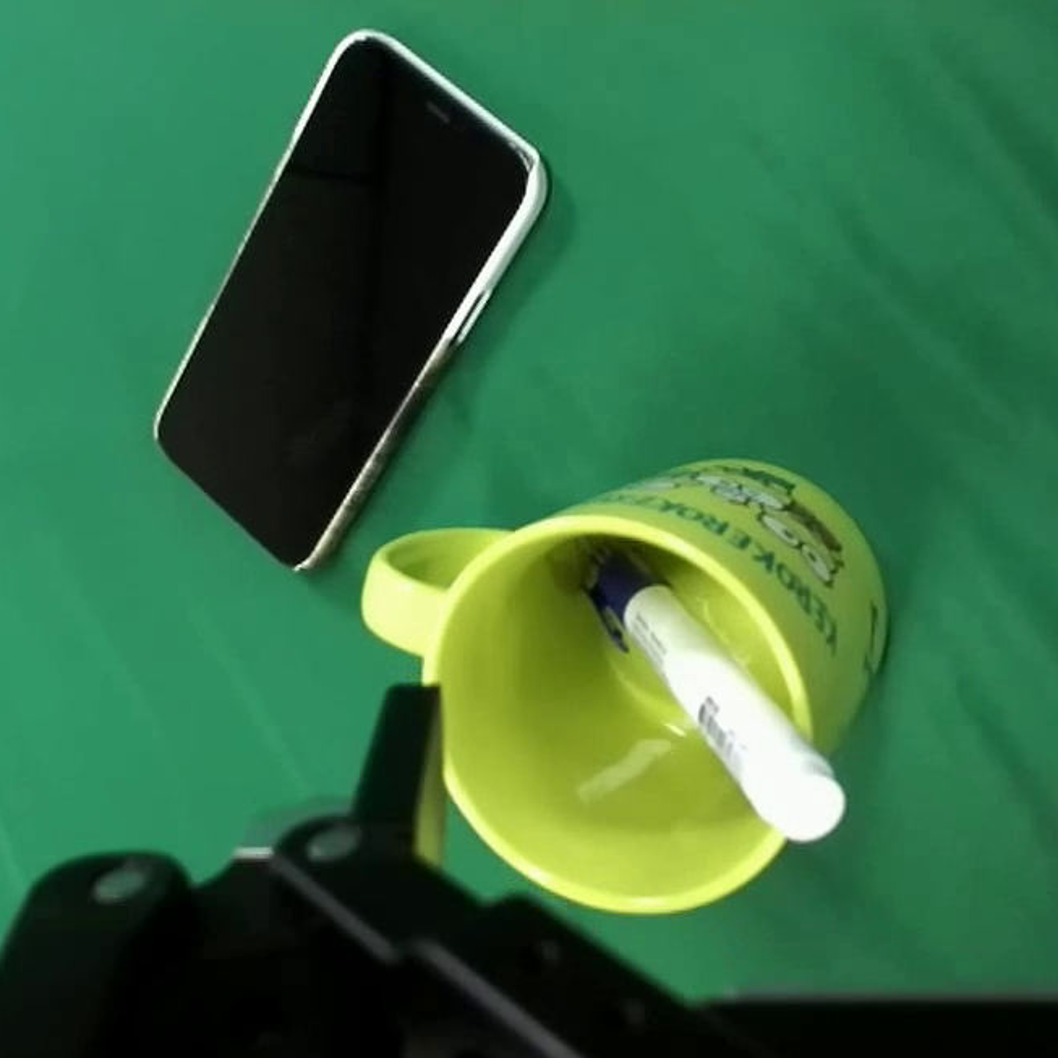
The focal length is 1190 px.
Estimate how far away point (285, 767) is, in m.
0.407
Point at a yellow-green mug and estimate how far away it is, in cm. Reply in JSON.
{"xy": [595, 796], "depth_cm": 28.0}
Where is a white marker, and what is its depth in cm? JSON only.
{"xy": [781, 775], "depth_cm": 20.5}
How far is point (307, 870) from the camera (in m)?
0.111
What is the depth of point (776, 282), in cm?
30.0
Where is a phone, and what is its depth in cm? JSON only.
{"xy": [407, 188], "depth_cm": 33.0}
